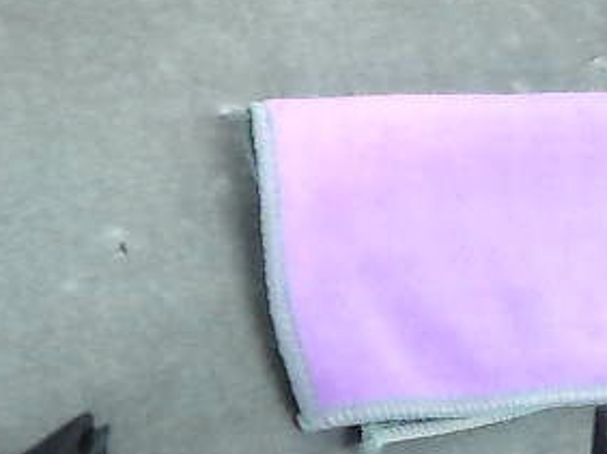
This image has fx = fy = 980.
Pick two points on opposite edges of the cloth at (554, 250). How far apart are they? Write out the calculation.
Physical size ≈ 12.1 cm
Edge pixels: (531, 95), (578, 403)
Size in the image = sqrt((578 - 531)^2 + (403 - 95)^2) = 312 px
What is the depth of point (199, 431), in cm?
29.3
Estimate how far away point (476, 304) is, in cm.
33.4
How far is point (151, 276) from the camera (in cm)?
31.3
